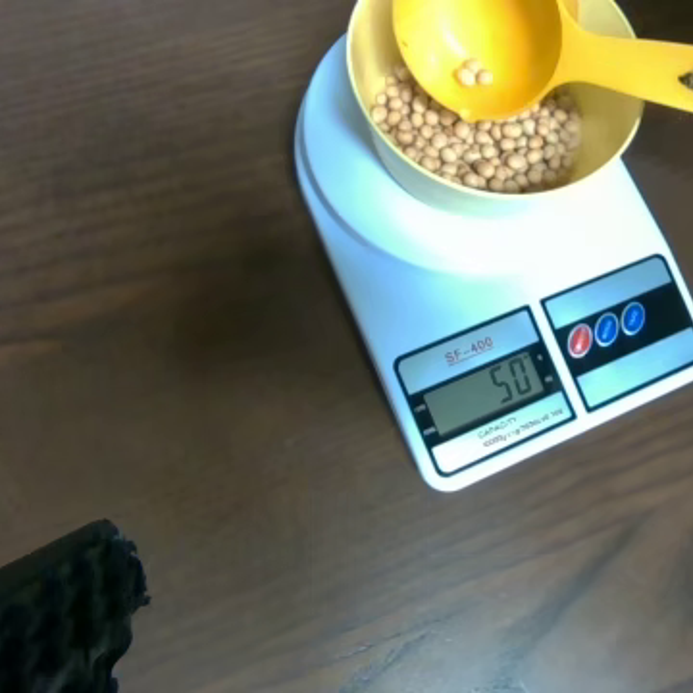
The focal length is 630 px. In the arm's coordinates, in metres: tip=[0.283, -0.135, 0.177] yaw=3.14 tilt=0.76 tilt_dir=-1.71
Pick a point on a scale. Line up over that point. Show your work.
Scale: at (528, 316)
Going straight down, the gripper lands at: (379, 549)
Error right in the picture: about 0.063 m
Error up in the picture: about 0.099 m
Picture right, in the arm's axes = (cos(yaw), sin(yaw)) = (cos(3.14), sin(3.14)) = (-1.000, 0.002)
Picture up, in the arm's axes = (-sin(yaw), cos(yaw)) = (-0.002, -1.000)
Move = error right * picture right + error up * picture up = 0.063 * (-1.000, 0.002) + 0.099 * (-0.002, -1.000) = (-0.063, -0.099) m
New position = tip + move = (0.283, -0.135) + (-0.063, -0.099) = (0.220, -0.234) m
Length of the move = sqrt((-0.063)^2 + (-0.099)^2) = 0.117 m
Already lined up (within 0.02 m)? 0.117 >= 0.02, so no
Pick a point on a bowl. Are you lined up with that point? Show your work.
Bowl: at (613, 108)
Going straight down, the gripper lands at: (379, 549)
Error right in the picture: about 0.089 m
Error up in the picture: about 0.177 m
Picture right, in the arm's axes = (cos(yaw), sin(yaw)) = (cos(3.14), sin(3.14)) = (-1.000, 0.002)
Picture up, in the arm's axes = (-sin(yaw), cos(yaw)) = (-0.002, -1.000)
Move = error right * picture right + error up * picture up = 0.089 * (-1.000, 0.002) + 0.177 * (-0.002, -1.000) = (-0.089, -0.177) m
New position = tip + move = (0.283, -0.135) + (-0.089, -0.177) = (0.194, -0.312) m
Length of the move = sqrt((-0.089)^2 + (-0.177)^2) = 0.198 m
Lined up (within 0.02 m)? 0.198 >= 0.02, so no
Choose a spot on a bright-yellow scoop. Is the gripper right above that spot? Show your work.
Bright-yellow scoop: at (522, 37)
Going straight down, the gripper lands at: (379, 549)
Error right in the picture: about 0.042 m
Error up in the picture: about 0.178 m
Picture right, in the arm's axes = (cos(yaw), sin(yaw)) = (cos(3.14), sin(3.14)) = (-1.000, 0.002)
Picture up, in the arm's axes = (-sin(yaw), cos(yaw)) = (-0.002, -1.000)
Move = error right * picture right + error up * picture up = 0.042 * (-1.000, 0.002) + 0.178 * (-0.002, -1.000) = (-0.042, -0.178) m
New position = tip + move = (0.283, -0.135) + (-0.042, -0.178) = (0.241, -0.313) m
Length of the move = sqrt((-0.042)^2 + (-0.178)^2) = 0.183 m
Lined up (within 0.02 m)? 0.183 >= 0.02, so no
